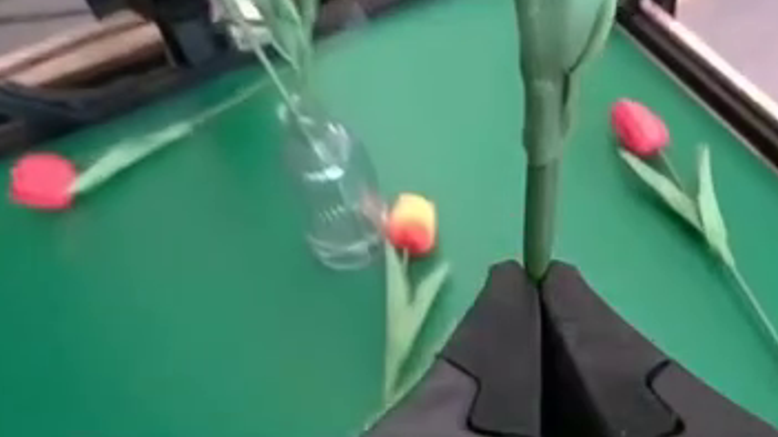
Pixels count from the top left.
Would a gripper nudging the leaf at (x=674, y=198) straight to the image's closest side edge push it left or right? -> right
If someone meant to list the leaf and the vase from right to left but mistakenly went left to right, which would they name first, the vase or the leaf? -> the vase
